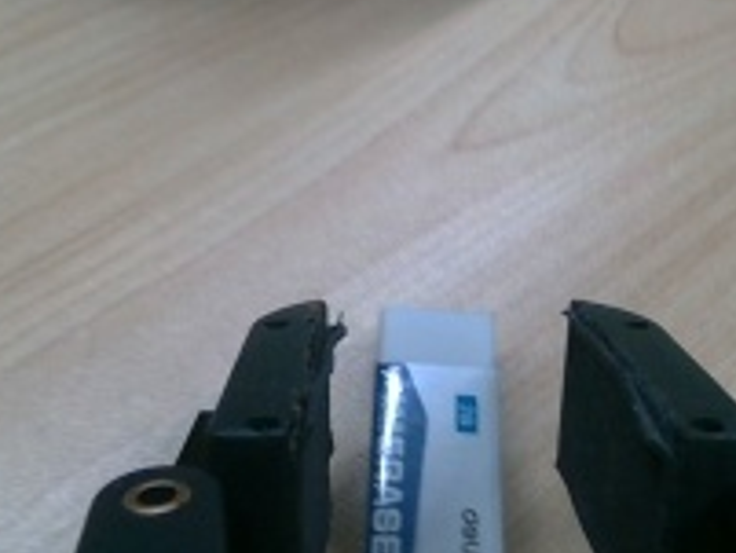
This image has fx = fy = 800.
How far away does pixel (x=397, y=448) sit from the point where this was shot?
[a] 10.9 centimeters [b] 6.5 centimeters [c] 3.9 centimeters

[a] 10.9 centimeters

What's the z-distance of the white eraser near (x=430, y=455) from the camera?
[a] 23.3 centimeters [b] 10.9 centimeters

[b] 10.9 centimeters

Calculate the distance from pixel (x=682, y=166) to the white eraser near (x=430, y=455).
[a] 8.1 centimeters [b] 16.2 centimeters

[a] 8.1 centimeters

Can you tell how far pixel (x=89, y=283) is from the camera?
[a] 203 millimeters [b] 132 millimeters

[b] 132 millimeters

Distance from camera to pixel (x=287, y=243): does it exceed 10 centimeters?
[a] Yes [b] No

[a] Yes

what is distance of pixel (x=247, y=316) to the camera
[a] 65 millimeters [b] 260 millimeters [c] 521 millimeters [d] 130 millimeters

[d] 130 millimeters

